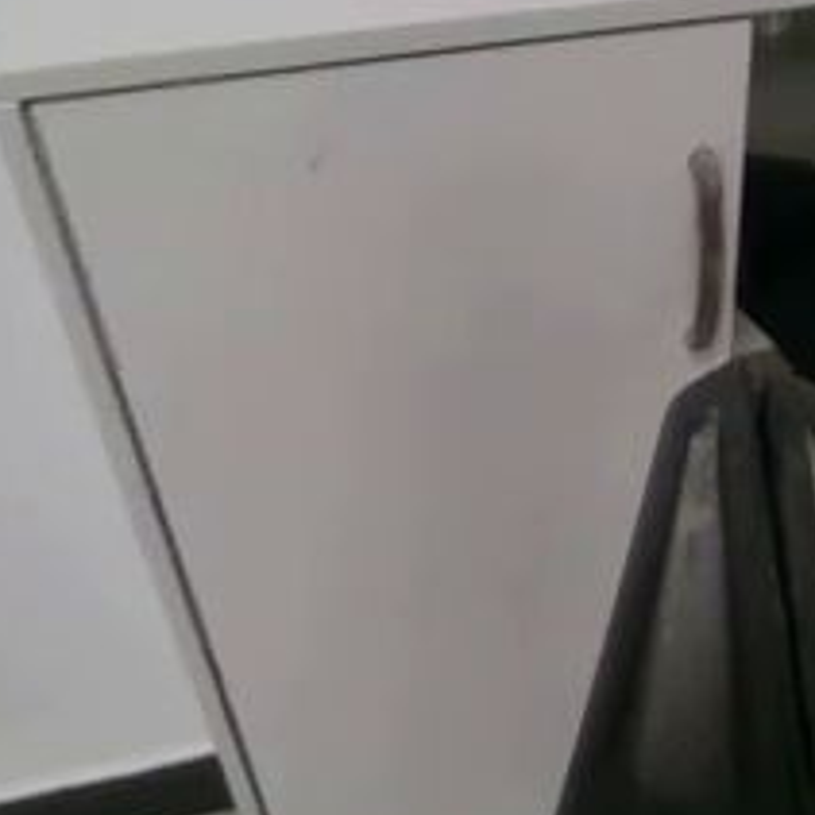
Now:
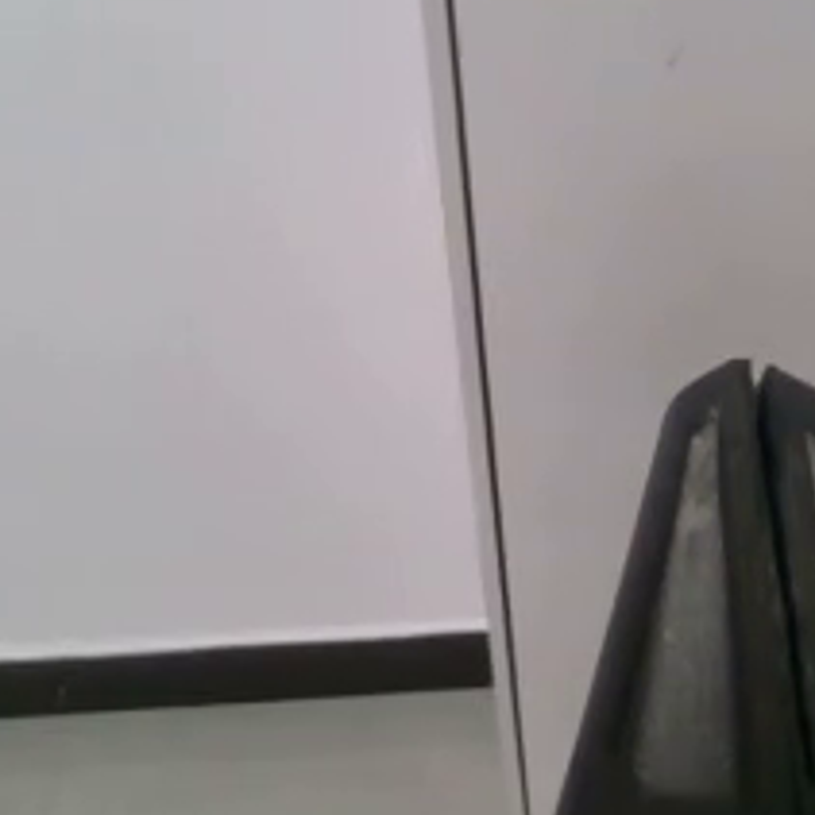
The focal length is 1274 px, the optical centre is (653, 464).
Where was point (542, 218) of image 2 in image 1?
[195, 351]
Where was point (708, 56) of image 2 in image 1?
[355, 153]
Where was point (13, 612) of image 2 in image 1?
out of view
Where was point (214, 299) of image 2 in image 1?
out of view
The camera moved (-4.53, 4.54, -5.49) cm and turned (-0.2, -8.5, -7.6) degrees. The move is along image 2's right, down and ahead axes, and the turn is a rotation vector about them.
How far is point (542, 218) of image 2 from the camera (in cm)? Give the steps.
Same point in image 1: (195, 351)
Lens distortion: small
With the camera's turn undone = (195, 351) rotated by (0.2, 8.5, 7.6) degrees = (417, 306)
Disparity in x = 417 - 542 = -125 px
Pixels from centre = 417 - 653 = -236 px
Depth = (focal length × move right - pixels from centre × move ahead) / disparity = (1274 × (-4.53) - (-236) × (-5.49)) / (-125) = (-5771.22 - 1295.64) / (-125) = -7066.86 / (-125) = 56.5 cm
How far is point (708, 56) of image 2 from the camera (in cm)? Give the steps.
Same point in image 1: (355, 153)
Lens distortion: small
With the camera's turn undone = (355, 153) rotated by (0.2, 8.5, 7.6) degrees = (591, 131)
Disparity in x = 591 - 708 = -117 px
Pixels from centre = 591 - 653 = -62 px
Depth = (focal length × move right - pixels from centre × move ahead) / disparity = (1274 × (-4.53) - (-62) × (-5.49)) / (-117) = (-5771.22 - 340.38) / (-117) = -6111.6 / (-117) = 52.2 cm
